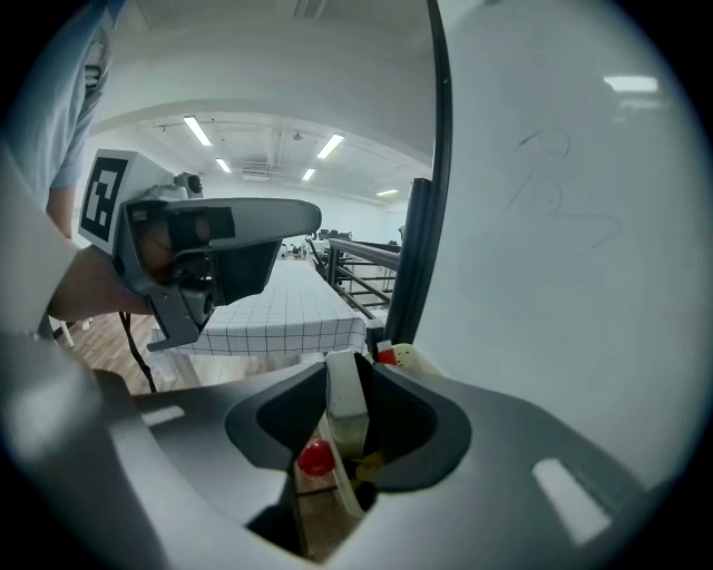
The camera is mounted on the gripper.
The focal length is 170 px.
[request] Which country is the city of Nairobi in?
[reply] Nairobi is in Kenya.
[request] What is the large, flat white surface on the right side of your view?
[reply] It looks like a whiteboard with some faint marker scribbles on it.
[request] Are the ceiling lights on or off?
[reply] They are on.
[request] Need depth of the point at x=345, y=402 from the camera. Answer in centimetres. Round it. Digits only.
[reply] 9
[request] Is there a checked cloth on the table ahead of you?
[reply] Yes, there is.
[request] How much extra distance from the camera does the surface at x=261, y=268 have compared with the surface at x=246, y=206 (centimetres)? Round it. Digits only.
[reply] 5
